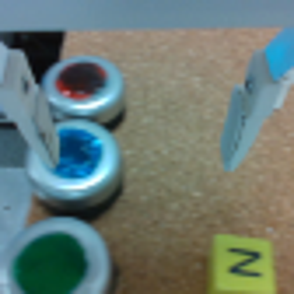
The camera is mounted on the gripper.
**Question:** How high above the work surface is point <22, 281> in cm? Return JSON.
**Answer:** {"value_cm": 3.4}

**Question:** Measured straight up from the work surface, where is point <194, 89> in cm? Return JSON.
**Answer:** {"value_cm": 0.0}

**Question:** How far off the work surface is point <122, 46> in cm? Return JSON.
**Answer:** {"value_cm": 0.0}

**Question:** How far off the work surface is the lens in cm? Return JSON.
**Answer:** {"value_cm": 26.1}

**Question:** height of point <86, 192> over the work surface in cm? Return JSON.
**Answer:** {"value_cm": 3.5}

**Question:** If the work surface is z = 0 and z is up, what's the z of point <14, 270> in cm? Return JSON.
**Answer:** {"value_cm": 3.5}

